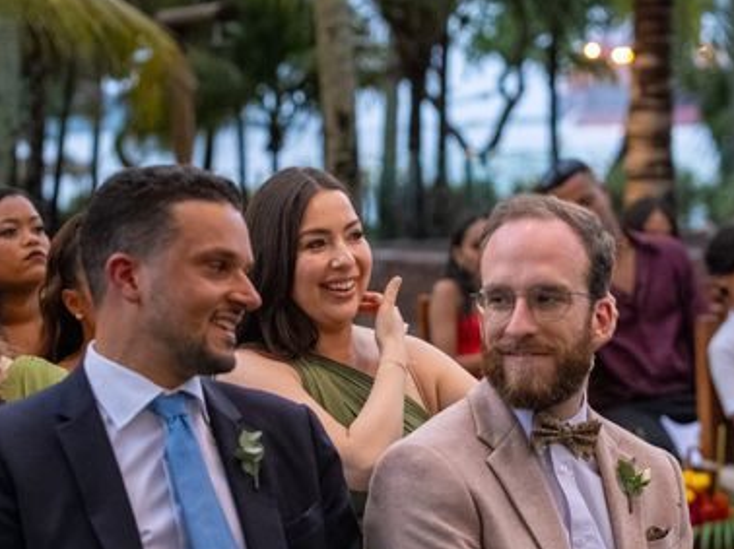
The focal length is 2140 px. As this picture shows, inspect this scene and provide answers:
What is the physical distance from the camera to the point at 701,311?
959 cm

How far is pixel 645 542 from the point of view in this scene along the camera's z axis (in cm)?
443

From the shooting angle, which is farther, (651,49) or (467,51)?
(467,51)

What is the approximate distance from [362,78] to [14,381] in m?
35.5

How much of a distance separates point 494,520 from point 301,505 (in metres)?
0.38

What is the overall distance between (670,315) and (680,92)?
90.3ft

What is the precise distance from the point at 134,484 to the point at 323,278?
151cm

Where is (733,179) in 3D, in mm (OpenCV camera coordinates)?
(4596, -1196, 26987)

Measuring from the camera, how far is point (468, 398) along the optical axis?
14.5ft

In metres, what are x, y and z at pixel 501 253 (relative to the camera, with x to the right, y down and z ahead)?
(0.28, -0.04, 4.42)

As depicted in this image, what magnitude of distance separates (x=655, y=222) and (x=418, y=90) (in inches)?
813

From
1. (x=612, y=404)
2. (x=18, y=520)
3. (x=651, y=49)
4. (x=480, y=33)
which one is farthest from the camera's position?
(x=480, y=33)

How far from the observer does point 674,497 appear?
180 inches

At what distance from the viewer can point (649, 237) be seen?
9639 mm

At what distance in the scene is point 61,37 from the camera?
20.2m

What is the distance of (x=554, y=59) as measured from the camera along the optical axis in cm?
3507

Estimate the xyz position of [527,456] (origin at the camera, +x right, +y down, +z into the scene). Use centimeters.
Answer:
(32, 37, 434)

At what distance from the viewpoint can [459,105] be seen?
44233mm

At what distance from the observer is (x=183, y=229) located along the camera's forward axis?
405cm

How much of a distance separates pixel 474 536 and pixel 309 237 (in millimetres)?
1425

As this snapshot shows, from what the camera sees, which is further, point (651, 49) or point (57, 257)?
point (651, 49)

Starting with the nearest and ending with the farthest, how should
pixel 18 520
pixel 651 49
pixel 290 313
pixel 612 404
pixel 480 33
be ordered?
pixel 18 520 → pixel 290 313 → pixel 612 404 → pixel 651 49 → pixel 480 33

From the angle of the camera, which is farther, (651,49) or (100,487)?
(651,49)
